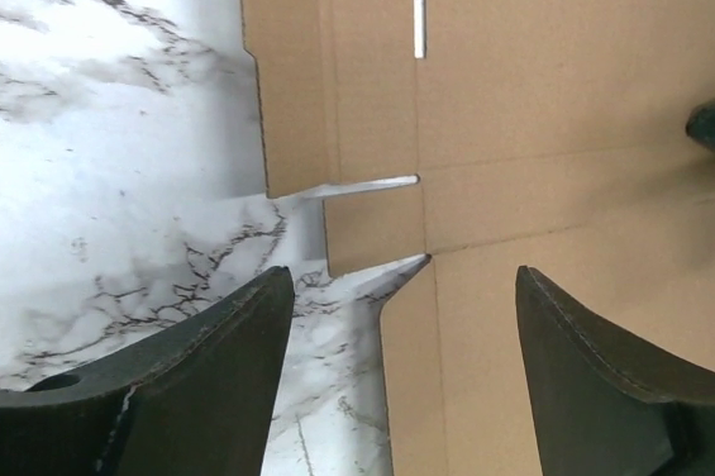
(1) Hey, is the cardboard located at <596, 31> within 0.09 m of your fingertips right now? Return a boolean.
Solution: false
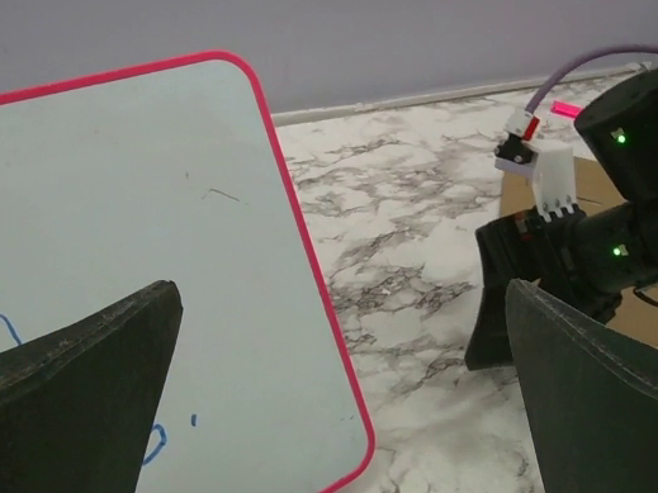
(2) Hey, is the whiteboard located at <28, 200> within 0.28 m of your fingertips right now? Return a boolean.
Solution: true
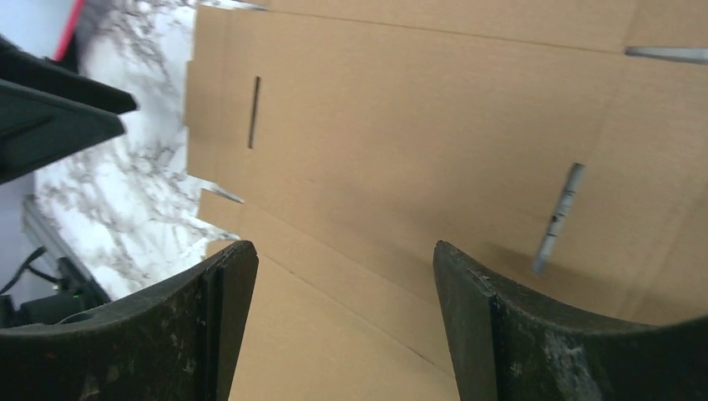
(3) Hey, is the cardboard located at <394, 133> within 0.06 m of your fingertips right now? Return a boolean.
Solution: false
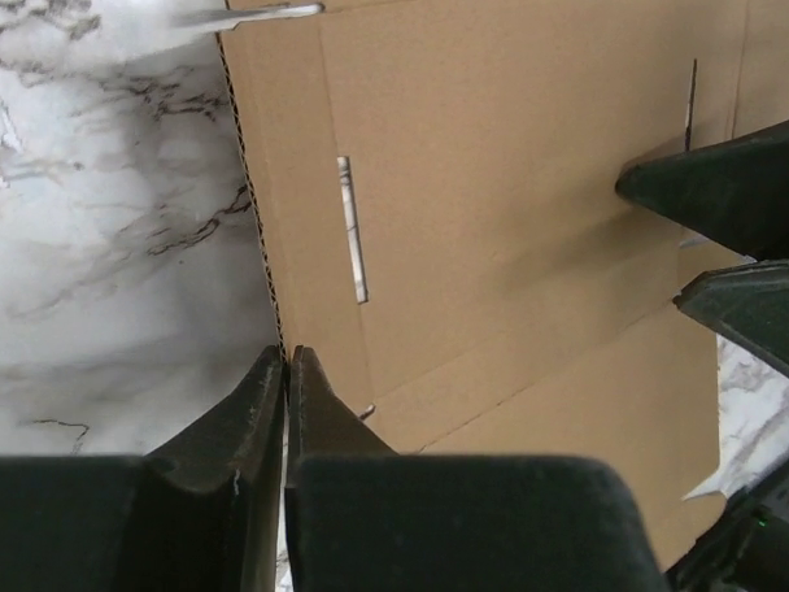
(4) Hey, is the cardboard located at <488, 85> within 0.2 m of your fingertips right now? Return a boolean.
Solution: true
